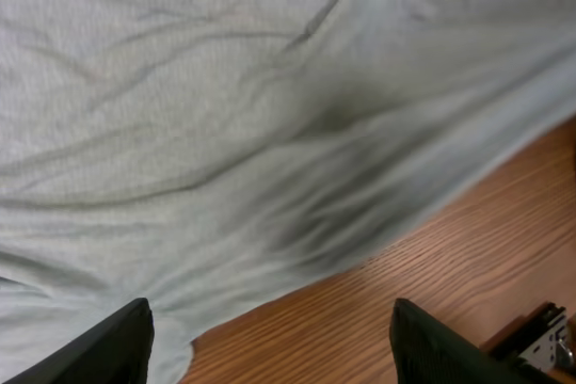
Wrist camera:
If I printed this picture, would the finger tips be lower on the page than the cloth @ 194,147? yes
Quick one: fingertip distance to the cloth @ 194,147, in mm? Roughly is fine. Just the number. 182
